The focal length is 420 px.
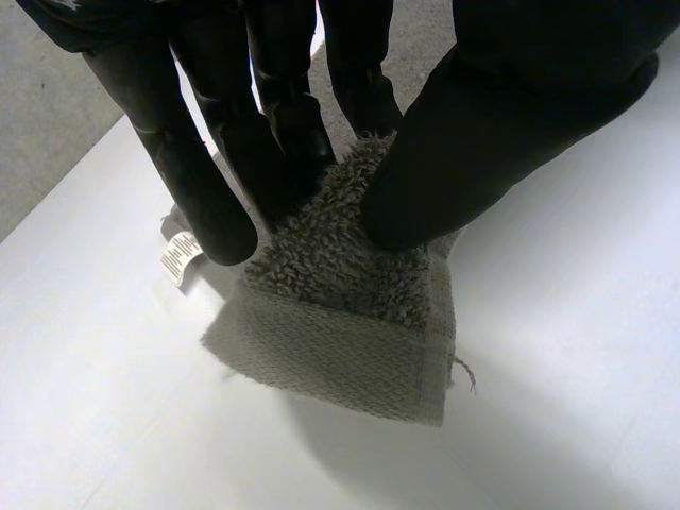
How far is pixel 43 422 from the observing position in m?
0.33

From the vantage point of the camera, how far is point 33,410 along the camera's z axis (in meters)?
0.34

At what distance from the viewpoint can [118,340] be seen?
0.34 meters

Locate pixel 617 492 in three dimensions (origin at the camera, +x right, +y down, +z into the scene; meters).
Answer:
(0.102, 0.086, 0.152)

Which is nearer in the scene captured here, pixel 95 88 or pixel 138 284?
pixel 138 284

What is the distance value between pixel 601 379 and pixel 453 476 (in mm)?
74

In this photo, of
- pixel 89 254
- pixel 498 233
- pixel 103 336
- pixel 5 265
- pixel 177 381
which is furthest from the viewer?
pixel 5 265

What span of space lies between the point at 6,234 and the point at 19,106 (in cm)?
19.3

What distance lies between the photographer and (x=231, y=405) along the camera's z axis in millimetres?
250

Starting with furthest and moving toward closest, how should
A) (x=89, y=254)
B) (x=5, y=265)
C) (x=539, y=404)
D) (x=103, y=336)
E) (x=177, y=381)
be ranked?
(x=5, y=265) → (x=89, y=254) → (x=103, y=336) → (x=177, y=381) → (x=539, y=404)

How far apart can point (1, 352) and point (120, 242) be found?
17.2 centimetres

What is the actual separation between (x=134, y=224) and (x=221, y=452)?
0.29m

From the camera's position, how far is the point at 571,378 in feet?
0.58

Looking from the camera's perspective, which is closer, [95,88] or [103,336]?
[103,336]

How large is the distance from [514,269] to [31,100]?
702 mm

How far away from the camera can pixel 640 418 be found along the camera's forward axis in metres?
0.16

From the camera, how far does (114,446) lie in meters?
0.28

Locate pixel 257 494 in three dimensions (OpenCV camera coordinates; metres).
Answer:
(-0.043, 0.121, 0.212)

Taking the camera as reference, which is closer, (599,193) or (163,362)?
(599,193)

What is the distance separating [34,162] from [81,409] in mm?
487

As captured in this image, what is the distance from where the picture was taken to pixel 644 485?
0.15 metres

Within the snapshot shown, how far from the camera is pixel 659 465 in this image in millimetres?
152

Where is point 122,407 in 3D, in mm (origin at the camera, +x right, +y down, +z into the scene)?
(-155, 106, 294)
